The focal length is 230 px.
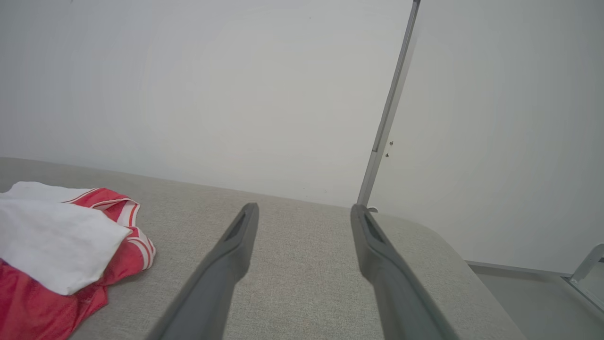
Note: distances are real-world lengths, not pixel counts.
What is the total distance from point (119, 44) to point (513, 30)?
991mm

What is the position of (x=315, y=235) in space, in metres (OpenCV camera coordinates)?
(0.024, 0.106, 0.373)

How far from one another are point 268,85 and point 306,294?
0.47 m

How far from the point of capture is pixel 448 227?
31.75 inches

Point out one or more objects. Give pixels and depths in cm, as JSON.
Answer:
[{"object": "garment", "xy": [61, 241], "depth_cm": 20.5}]

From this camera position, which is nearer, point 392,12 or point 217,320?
point 217,320

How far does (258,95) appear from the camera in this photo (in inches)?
22.84

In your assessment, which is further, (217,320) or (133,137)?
(133,137)

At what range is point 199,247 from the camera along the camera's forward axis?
0.30 m

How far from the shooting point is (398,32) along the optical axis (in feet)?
1.74

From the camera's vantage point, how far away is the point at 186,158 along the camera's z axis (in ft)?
2.11

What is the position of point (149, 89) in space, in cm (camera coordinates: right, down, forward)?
(-37.4, -19.9, 57.3)

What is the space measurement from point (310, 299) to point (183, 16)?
2.019 ft

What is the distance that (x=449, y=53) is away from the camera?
60.3 cm

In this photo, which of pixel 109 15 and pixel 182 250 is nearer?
pixel 182 250

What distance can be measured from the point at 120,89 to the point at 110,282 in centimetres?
53.5

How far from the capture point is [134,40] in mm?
528

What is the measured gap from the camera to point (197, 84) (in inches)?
22.44
